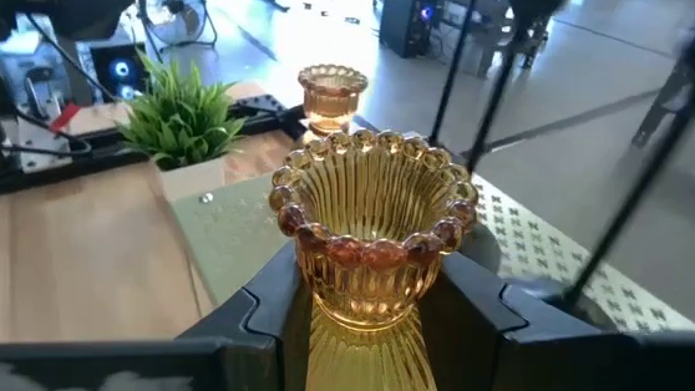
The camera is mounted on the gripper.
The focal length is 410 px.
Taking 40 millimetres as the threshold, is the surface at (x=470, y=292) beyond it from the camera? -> yes
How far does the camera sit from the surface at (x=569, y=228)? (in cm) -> approximately 185.4 centimetres
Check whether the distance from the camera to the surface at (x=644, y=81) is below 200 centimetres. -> no
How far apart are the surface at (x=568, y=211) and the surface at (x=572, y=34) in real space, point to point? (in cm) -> approximately 328.0 centimetres
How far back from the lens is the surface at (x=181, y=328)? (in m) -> approximately 0.342 metres
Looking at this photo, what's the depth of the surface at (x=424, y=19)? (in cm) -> approximately 337.2 centimetres
